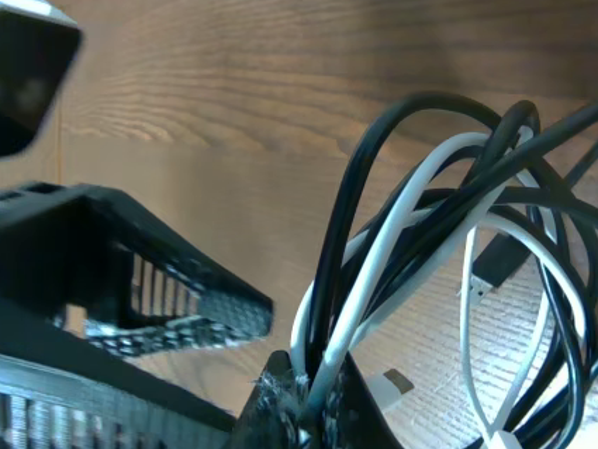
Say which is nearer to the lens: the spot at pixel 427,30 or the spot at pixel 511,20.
the spot at pixel 511,20
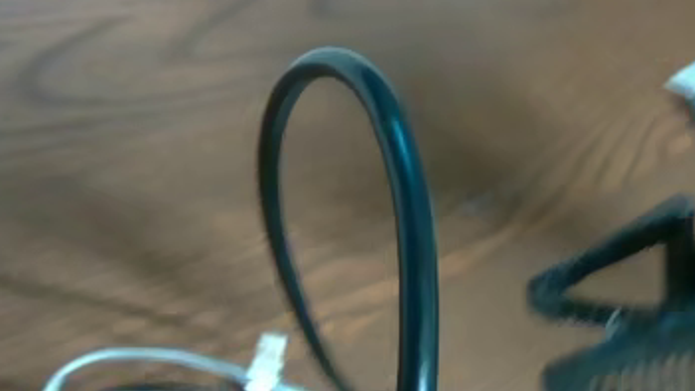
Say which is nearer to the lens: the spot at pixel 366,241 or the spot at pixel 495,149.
the spot at pixel 366,241
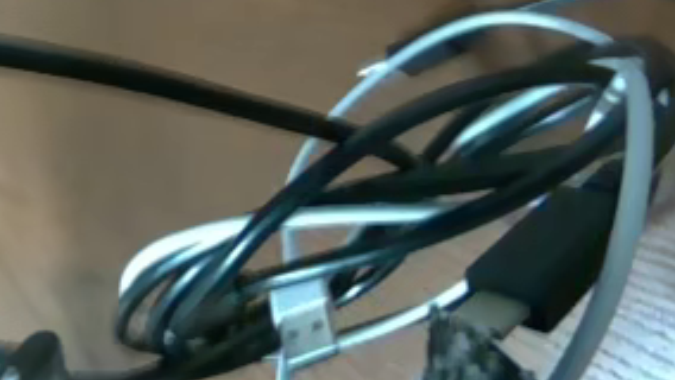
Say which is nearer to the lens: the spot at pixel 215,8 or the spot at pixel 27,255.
the spot at pixel 215,8
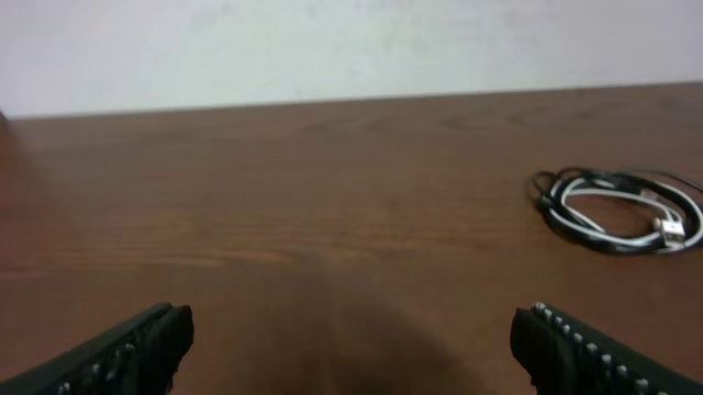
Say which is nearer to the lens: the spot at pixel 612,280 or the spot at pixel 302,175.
the spot at pixel 612,280
